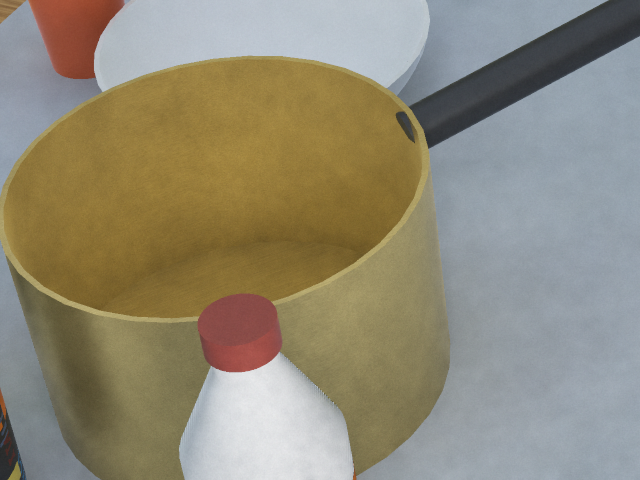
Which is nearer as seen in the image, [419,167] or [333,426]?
[333,426]

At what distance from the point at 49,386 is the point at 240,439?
0.823 feet

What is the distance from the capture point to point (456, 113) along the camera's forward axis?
117.1 centimetres

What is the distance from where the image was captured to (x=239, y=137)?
1.255 m

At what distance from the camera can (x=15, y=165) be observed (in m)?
1.184

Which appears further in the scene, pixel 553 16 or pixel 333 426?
pixel 553 16

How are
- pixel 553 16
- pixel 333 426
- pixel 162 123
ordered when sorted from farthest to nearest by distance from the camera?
pixel 553 16 → pixel 162 123 → pixel 333 426

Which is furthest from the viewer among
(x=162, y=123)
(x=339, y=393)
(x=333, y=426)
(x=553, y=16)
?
(x=553, y=16)

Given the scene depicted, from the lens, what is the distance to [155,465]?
1139 mm

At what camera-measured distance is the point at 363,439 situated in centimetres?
114.3

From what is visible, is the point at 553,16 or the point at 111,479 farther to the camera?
the point at 553,16

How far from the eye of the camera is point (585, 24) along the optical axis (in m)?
1.179

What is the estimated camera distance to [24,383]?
1.238m

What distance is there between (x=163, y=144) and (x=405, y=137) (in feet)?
0.441

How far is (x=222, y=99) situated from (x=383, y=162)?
88mm

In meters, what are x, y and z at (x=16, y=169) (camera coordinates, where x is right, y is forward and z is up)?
(-0.142, 1.181, 0.033)

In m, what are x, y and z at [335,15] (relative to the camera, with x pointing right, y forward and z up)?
(0.009, 1.427, 0.127)

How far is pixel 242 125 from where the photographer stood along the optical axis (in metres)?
1.250

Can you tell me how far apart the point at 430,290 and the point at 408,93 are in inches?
10.11

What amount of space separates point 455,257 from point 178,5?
26.2cm

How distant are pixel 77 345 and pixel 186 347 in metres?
0.056

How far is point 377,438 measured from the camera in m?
1.149

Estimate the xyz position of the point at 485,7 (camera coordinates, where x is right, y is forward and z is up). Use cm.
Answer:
(9.5, 144.3, 13.3)
